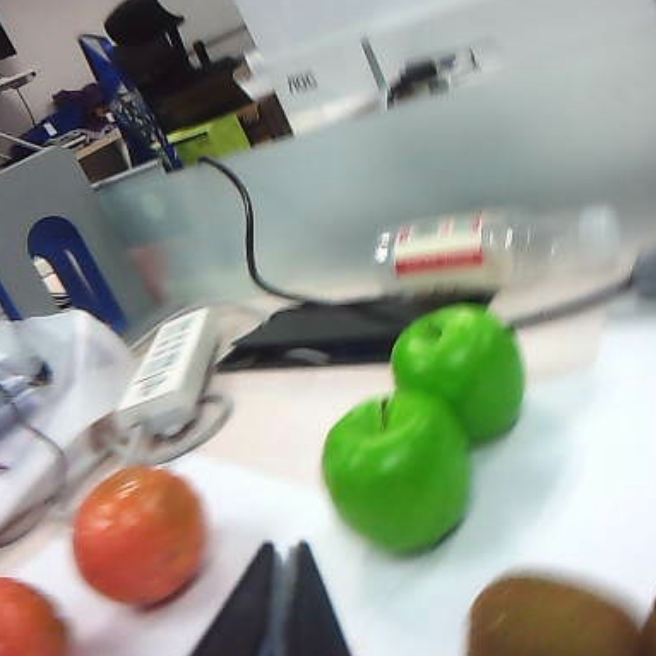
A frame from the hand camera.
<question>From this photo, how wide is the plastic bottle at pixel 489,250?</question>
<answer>65 mm wide.</answer>
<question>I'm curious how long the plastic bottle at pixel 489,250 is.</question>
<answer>Around 207 mm long.</answer>
